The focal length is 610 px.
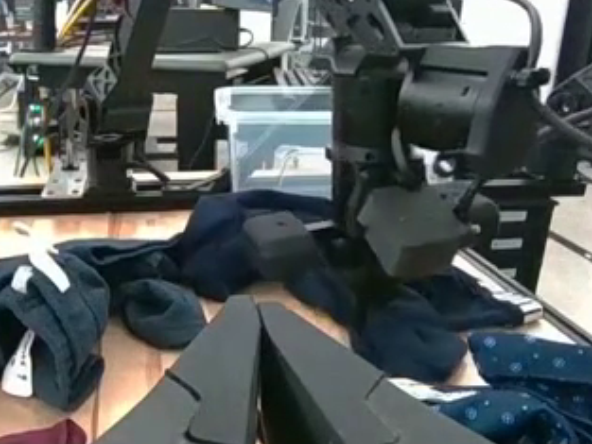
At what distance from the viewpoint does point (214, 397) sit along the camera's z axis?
2.71 inches

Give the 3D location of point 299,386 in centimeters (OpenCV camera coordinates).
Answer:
(0.0, 2.1, 7.8)

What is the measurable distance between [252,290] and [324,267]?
13.4 centimetres

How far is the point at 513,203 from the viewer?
1.112 m

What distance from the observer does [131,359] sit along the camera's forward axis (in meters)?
0.477

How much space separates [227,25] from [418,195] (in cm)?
116.6

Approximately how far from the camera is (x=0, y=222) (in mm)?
776

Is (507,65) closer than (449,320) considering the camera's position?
Yes

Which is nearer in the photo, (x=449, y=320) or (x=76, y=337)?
(x=76, y=337)

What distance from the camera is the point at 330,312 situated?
1.782 feet

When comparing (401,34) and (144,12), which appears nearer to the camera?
(401,34)

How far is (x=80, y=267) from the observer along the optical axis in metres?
0.436

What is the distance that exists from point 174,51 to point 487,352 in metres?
1.214

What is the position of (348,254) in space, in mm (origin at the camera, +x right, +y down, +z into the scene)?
(38, 25, 482)

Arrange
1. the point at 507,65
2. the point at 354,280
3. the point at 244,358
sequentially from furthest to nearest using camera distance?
the point at 354,280 → the point at 507,65 → the point at 244,358

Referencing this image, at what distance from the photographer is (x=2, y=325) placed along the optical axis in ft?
1.384

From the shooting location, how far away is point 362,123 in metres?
0.422

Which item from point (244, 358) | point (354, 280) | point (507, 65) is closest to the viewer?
point (244, 358)

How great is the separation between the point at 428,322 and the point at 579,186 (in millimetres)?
772

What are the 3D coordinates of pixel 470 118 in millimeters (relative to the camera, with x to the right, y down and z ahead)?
(99, -60, 374)

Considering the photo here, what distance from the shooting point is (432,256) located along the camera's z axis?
16.77 inches

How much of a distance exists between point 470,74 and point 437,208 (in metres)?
0.095

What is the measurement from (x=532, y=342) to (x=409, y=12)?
0.734ft
